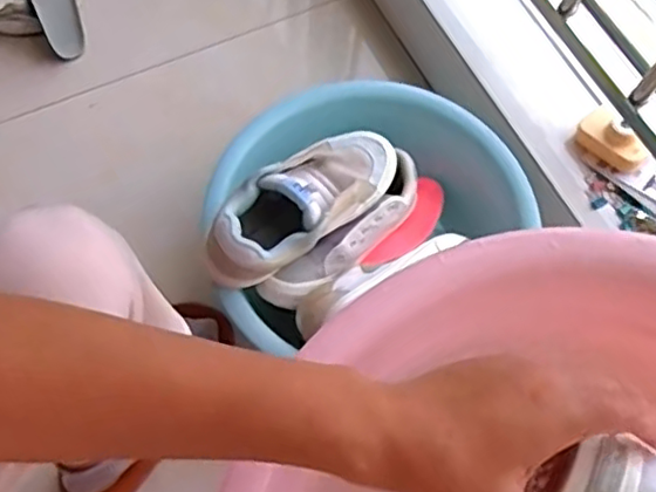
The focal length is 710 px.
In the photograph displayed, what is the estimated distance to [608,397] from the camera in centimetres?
33.0

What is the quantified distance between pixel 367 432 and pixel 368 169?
50.6cm

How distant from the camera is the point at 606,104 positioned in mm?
826

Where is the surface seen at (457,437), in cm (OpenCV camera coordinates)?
(5.5, 8.2, 31.4)

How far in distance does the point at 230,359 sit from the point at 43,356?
7.9 centimetres

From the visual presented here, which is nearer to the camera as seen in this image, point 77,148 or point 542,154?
point 542,154

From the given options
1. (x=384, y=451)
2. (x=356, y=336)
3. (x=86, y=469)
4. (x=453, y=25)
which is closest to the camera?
(x=384, y=451)

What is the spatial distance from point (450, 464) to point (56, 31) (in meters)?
0.872

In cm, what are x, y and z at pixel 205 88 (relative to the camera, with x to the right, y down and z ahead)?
(-17.6, -22.7, 100.3)

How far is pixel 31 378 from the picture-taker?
0.964 ft

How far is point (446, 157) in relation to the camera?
3.161 ft

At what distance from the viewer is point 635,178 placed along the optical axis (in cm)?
81.4

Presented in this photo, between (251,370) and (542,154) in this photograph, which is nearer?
(251,370)

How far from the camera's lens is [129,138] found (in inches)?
38.39

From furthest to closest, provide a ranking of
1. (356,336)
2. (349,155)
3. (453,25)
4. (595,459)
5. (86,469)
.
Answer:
1. (453,25)
2. (349,155)
3. (86,469)
4. (356,336)
5. (595,459)

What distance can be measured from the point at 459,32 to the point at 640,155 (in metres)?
0.280

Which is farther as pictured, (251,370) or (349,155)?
(349,155)

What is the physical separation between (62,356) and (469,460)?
17.8 centimetres

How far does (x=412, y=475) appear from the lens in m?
0.314

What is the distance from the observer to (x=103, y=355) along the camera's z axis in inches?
11.93

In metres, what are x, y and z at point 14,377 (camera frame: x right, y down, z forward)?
(-0.130, 0.054, 0.293)

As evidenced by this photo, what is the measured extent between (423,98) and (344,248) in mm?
222

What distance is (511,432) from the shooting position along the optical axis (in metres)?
0.313
